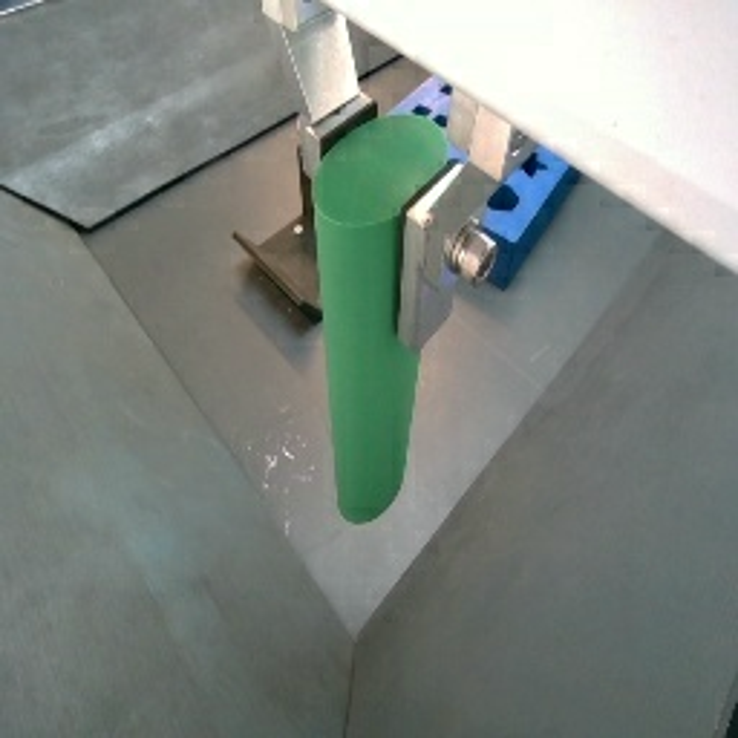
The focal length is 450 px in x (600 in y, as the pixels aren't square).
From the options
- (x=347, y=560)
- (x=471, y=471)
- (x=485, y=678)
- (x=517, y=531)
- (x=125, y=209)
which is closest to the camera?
(x=485, y=678)

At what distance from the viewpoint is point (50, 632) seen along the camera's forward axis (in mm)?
206

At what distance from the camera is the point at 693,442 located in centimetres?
25.9

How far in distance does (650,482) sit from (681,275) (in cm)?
25.0

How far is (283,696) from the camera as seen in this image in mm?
251

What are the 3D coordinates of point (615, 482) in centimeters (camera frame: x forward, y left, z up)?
(27.3, -15.6, -5.2)

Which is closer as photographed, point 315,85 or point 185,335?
point 315,85

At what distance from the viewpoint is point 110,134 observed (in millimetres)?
579

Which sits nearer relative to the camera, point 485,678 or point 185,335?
point 485,678

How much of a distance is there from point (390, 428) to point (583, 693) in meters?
0.120

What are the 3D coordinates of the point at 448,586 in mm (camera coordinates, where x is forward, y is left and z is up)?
(295, -58, -107)

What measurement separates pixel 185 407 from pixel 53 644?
0.690 feet

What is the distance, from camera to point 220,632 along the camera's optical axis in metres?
0.255

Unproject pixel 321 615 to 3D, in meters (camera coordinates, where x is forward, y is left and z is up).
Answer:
(0.311, 0.027, -0.128)

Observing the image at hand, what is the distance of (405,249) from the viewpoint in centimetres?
11.8

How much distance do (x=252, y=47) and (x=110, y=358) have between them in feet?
1.496

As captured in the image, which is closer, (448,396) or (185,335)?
(448,396)

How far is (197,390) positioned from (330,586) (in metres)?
0.198

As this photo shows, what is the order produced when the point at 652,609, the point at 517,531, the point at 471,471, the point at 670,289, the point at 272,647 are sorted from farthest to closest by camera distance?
1. the point at 670,289
2. the point at 471,471
3. the point at 517,531
4. the point at 272,647
5. the point at 652,609

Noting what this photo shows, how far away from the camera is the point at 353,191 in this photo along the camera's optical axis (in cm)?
11.8

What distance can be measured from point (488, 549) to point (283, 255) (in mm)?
344

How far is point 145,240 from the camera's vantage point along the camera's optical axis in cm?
55.6

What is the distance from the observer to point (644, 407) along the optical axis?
311 millimetres
